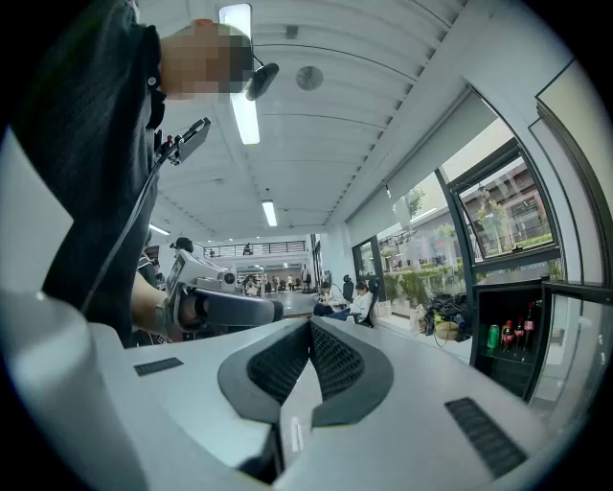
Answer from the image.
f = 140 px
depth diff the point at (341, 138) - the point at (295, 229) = -2.38 meters.
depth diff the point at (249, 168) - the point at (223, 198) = -0.53 meters.
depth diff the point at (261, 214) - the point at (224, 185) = 1.14 meters.
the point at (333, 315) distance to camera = 2.23 meters.
